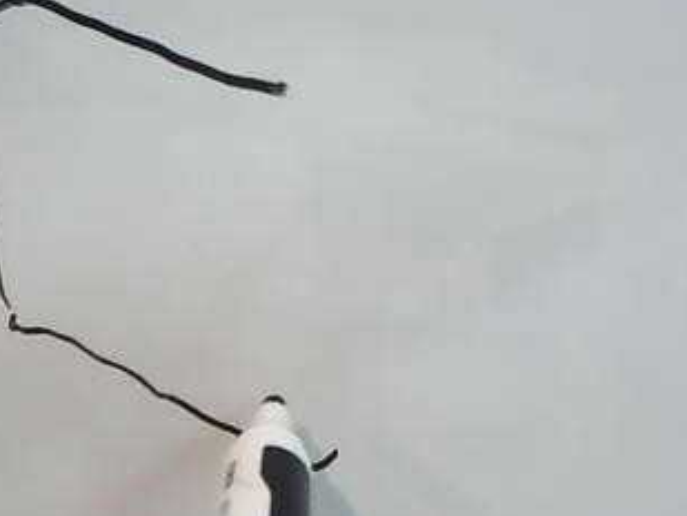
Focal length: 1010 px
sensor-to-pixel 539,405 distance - 17.3 centimetres
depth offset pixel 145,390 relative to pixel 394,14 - 7.5 centimetres
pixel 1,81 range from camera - 21.3 centimetres
